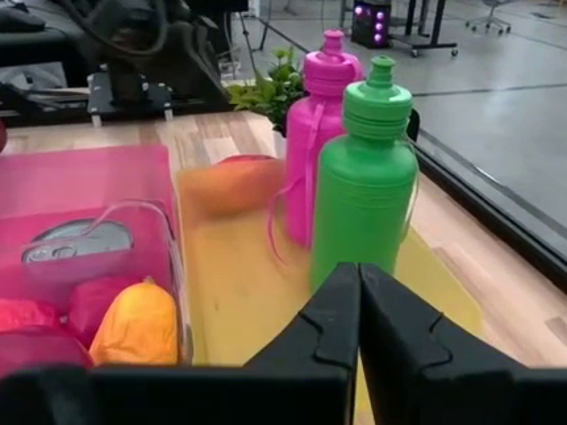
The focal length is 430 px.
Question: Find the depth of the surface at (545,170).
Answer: roughly 98.2 in

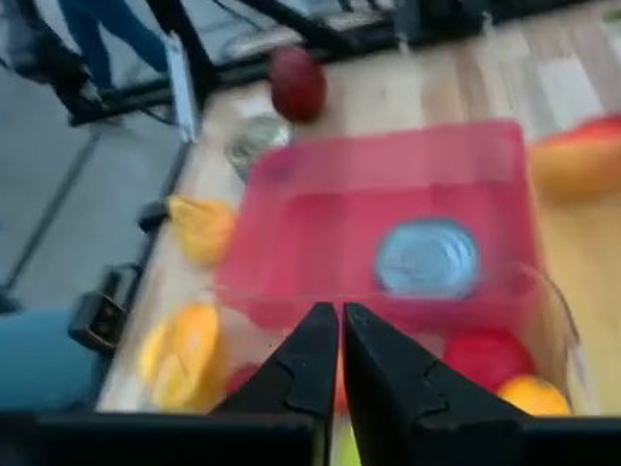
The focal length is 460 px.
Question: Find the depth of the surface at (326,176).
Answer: roughly 19.6 in

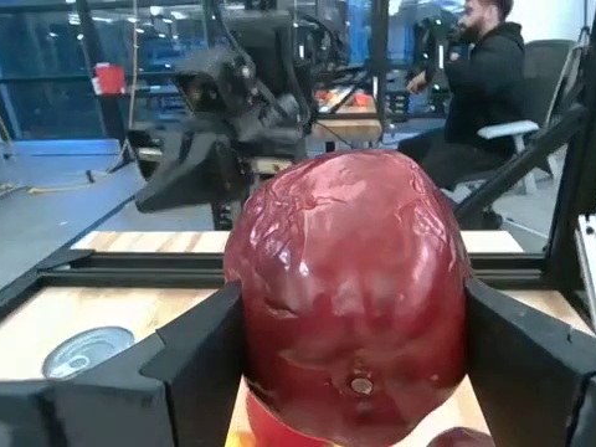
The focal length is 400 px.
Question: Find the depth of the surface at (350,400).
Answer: roughly 3.5 in

